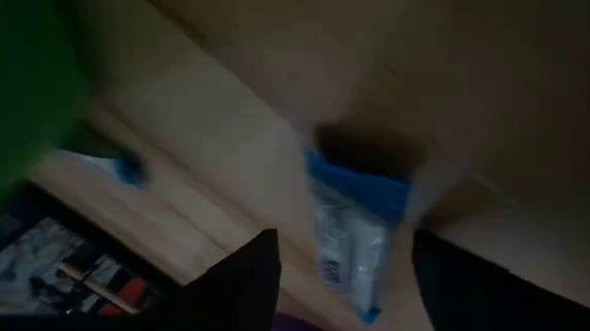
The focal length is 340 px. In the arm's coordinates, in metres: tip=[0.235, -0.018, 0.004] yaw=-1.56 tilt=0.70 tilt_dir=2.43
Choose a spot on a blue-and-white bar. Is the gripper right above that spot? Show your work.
Blue-and-white bar: at (352, 245)
Spot straight below the gripper: (359, 237)
Error right in the image ≈ -0.002 m
Error up in the image ≈ -0.007 m
Image right, in the arm's axes = (cos(yaw), sin(yaw)) = (cos(-1.56), sin(-1.56)) = (0.011, -1.000)
Image up, in the arm's axes = (-sin(yaw), cos(yaw)) = (1.000, 0.011)
Move = error right * image right + error up * image up = -0.002 * (0.011, -1.000) + (-0.007) * (1.000, 0.011) = (-0.007, 0.002) m
New position = tip + move = (0.235, -0.018) + (-0.007, 0.002) = (0.228, -0.016) m
Distance to move = sqrt((-0.007)^2 + 0.002^2) = 0.007 m
Lined up (within 0.02 m)? 0.007 < 0.02, so yes
